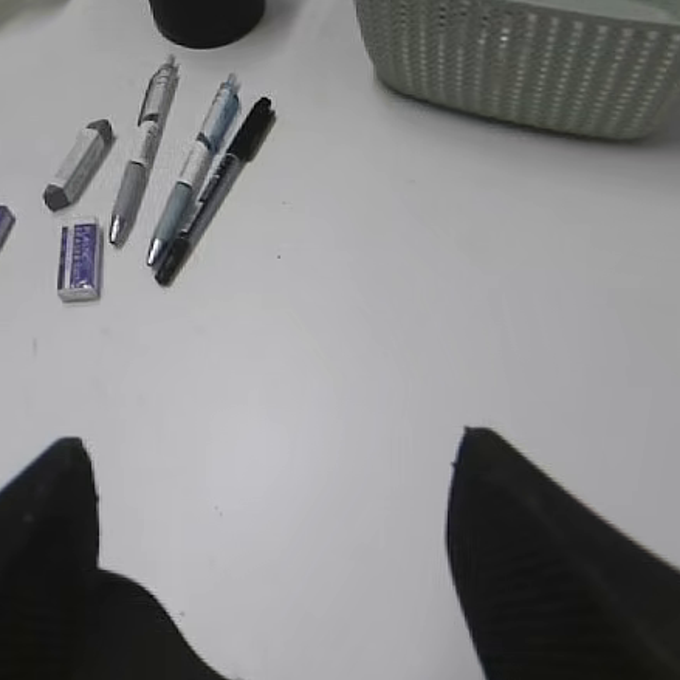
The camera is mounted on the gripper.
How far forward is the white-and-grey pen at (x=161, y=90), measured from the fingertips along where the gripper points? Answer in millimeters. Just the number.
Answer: 399
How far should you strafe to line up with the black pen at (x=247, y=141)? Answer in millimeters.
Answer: 10 left
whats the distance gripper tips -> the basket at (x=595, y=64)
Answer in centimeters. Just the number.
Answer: 33.8
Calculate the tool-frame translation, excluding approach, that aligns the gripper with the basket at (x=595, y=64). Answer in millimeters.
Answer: 163 right / 38 up
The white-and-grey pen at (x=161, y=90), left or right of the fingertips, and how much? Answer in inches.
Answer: 2.5 left
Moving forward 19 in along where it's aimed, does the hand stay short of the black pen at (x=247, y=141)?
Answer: nope
